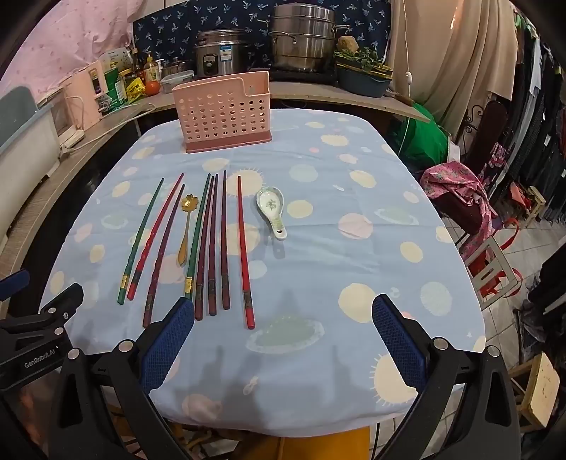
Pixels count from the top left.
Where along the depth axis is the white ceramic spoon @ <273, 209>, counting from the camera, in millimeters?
The depth is 298 mm.

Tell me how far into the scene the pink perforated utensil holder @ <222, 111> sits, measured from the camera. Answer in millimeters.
It's roughly 352 mm from the lens.

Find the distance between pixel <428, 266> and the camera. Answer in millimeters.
Close to 242 mm.

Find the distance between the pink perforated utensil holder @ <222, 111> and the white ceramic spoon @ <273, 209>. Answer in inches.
I'd say 9.0 in.

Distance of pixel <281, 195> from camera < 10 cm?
no

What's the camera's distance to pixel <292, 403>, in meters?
Close to 0.155 m.

